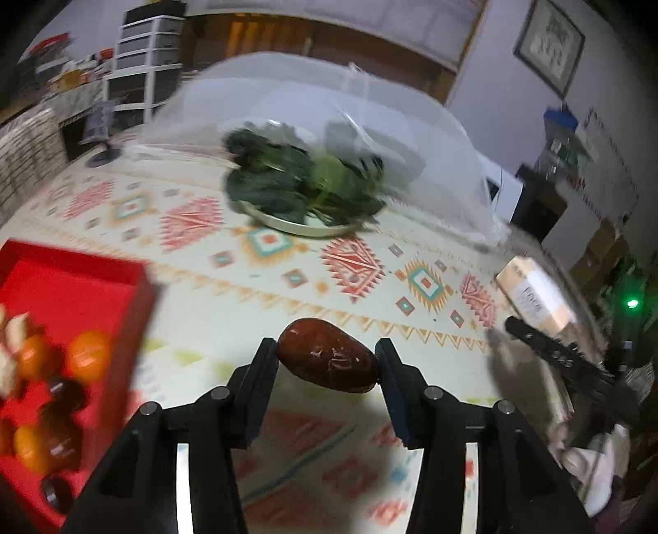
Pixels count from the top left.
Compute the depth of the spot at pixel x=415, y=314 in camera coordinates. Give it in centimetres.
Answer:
Around 24.3 cm.
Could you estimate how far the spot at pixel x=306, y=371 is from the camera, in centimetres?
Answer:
Around 10.7 cm.
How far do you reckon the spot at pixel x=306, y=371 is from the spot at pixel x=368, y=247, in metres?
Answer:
Around 0.213 m.
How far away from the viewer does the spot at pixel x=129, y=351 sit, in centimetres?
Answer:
Around 12.5 cm.
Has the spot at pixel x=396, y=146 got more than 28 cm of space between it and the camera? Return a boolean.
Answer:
True
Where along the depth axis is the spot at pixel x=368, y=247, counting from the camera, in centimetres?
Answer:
Around 29.6 cm.
